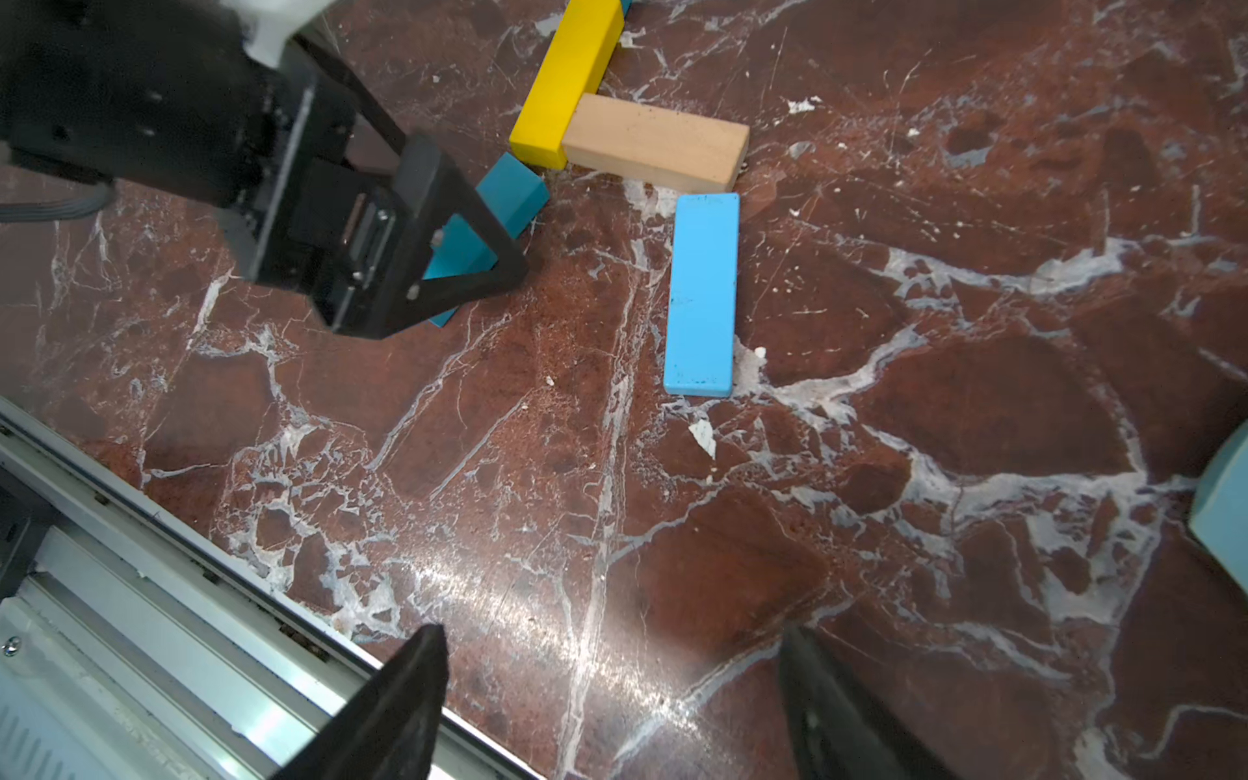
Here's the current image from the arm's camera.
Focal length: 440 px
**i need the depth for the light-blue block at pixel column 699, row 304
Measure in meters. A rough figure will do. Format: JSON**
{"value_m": 0.19}

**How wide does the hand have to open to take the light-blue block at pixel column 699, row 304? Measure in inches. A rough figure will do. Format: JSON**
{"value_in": 1}

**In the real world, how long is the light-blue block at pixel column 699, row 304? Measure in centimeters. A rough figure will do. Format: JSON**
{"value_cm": 9}

